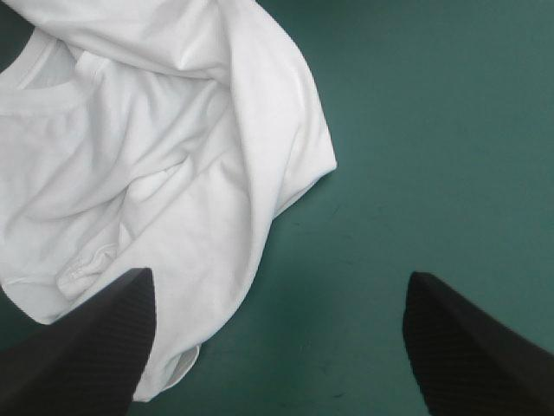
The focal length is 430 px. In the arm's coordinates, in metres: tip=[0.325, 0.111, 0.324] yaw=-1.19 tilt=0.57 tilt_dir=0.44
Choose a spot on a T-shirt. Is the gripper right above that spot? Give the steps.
T-shirt: at (164, 129)
Going straight down, the gripper lands at: (285, 286)
Error right in the image ≈ -0.111 m
Error up in the image ≈ 0.135 m
Image right, in the arm's axes = (cos(yaw), sin(yaw)) = (cos(-1.19), sin(-1.19)) = (0.372, -0.928)
Image up, in the arm's axes = (-sin(yaw), cos(yaw)) = (0.928, 0.372)
Move = error right · image right + error up · image up = -0.111 · (0.372, -0.928) + 0.135 · (0.928, 0.372) = (0.084, 0.153) m
New position = tip + move = (0.325, 0.111) + (0.084, 0.153) = (0.409, 0.264) m
Distance to move = √(0.084² + 0.153²) = 0.175 m
Lined up (within 0.02 m)? 0.175 ≥ 0.02, so no
